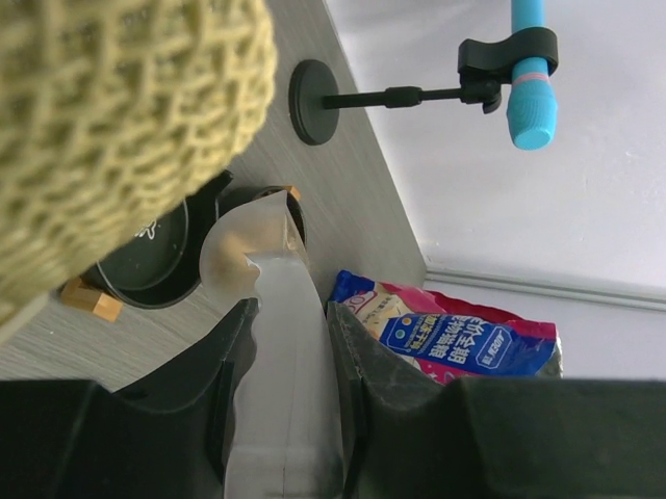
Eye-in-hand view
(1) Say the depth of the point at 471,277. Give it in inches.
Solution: ~45.6 in.
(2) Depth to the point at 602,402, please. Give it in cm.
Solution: ~3.4 cm.
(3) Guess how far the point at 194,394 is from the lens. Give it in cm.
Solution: ~6.7 cm.
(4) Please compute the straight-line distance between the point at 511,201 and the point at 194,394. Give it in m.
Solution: ~0.903 m.
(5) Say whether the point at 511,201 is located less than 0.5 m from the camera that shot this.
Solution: Nope.
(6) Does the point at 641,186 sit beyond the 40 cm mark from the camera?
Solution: Yep.
